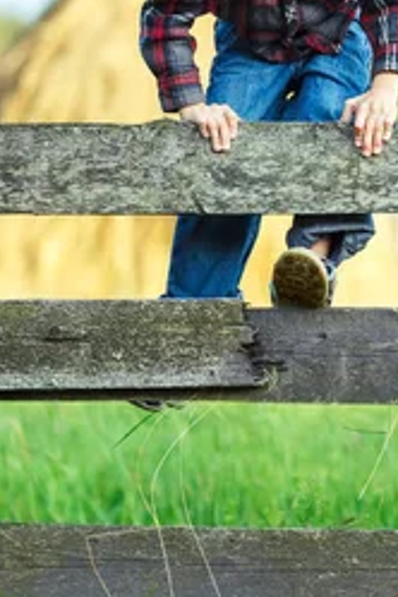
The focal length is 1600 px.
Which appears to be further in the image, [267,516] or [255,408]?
[255,408]

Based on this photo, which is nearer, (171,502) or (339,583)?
(339,583)

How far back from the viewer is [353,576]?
3757 millimetres

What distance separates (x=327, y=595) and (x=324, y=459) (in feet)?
9.08

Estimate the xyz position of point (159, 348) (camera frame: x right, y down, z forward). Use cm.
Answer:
(-9, 12, 378)

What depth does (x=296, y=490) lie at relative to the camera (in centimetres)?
525

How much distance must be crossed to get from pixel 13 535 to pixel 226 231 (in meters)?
0.94

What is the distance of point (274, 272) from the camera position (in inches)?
148

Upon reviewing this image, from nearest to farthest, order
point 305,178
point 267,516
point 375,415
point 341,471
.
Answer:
1. point 305,178
2. point 267,516
3. point 341,471
4. point 375,415

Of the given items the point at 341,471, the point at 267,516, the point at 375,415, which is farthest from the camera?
the point at 375,415

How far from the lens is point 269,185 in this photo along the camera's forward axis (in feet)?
12.2

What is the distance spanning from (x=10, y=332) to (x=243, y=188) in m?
0.65

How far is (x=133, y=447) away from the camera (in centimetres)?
669

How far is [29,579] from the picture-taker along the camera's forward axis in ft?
12.6

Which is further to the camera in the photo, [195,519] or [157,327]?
[195,519]

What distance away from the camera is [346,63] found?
13.8 feet

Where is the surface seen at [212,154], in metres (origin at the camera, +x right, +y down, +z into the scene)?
(0.03, -0.34, 3.74)

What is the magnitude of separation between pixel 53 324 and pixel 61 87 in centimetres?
884

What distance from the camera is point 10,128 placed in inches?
148

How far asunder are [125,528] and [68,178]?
835 mm

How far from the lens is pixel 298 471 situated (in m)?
6.09

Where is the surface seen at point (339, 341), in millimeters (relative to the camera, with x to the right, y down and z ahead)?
(329, 101, 3746)

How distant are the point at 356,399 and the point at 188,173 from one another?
657 millimetres
